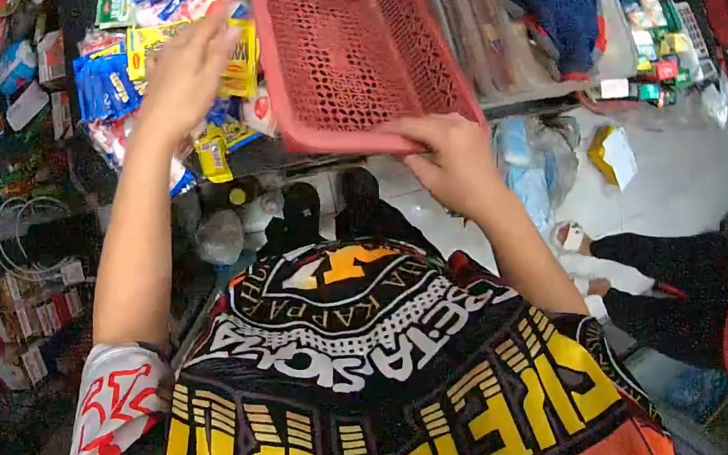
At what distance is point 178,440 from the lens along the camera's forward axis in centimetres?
17.2

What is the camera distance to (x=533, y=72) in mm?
322

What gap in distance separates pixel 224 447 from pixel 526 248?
0.864 feet

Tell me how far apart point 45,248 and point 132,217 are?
48.0 centimetres

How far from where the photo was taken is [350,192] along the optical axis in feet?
4.006

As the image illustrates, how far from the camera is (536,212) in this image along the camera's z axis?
1092 mm

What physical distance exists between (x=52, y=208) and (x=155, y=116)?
0.470 metres

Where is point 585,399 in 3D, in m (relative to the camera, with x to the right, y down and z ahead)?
(0.128, 0.098, 0.181)

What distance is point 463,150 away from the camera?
0.301 metres

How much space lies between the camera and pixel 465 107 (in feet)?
1.259

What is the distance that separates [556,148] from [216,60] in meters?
1.075

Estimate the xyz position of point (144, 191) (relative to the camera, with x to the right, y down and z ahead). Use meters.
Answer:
(-0.164, -0.024, 0.266)

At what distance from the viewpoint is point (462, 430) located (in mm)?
178

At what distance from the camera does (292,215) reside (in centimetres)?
116.6

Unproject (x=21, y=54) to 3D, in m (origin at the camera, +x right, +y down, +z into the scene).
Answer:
(-0.532, -0.264, 0.403)

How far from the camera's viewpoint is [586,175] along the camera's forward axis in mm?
1419
